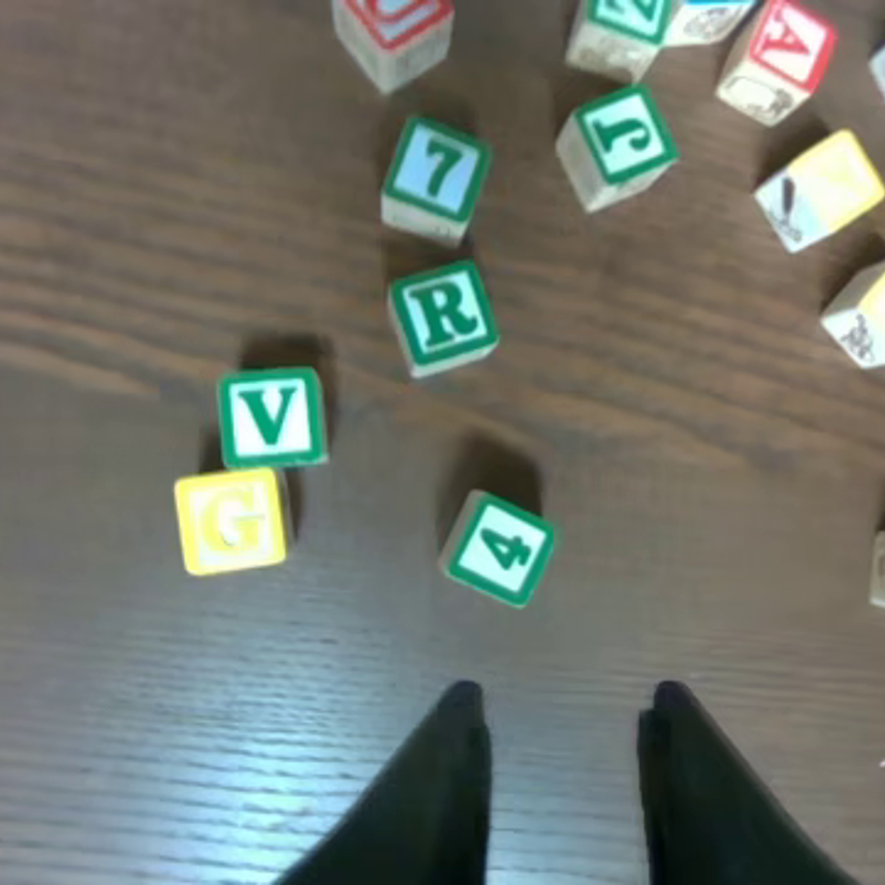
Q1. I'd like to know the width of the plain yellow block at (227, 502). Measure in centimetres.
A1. 3.1

